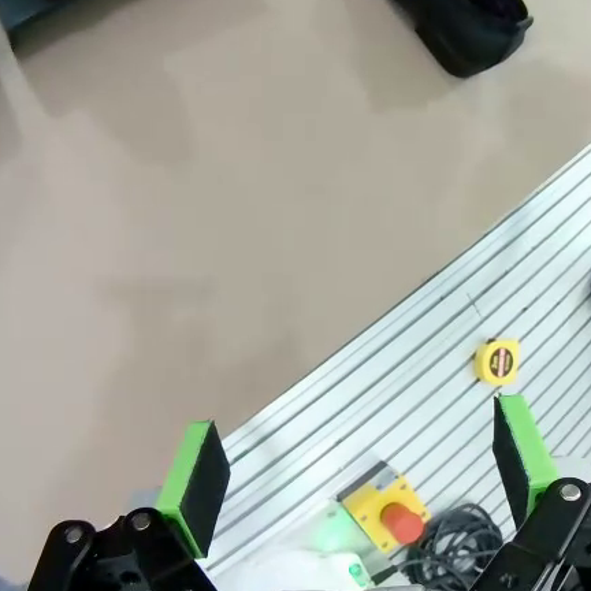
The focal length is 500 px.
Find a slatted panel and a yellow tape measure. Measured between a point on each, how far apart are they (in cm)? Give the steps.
Slatted panel: pixel (458, 341), depth ≈ 62.7 cm
Yellow tape measure: pixel (498, 361), depth ≈ 62.2 cm
Difference in the image plane ≈ 6.0 cm
Depth difference = 62.7 − 62.2 = 0.5 cm
Total distance = √(difference in the image plane² + depth difference²) = √(6.0² + 0.5²) = 6.0 cm
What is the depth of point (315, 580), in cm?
48.7
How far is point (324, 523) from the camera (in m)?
0.55
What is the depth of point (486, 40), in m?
0.41
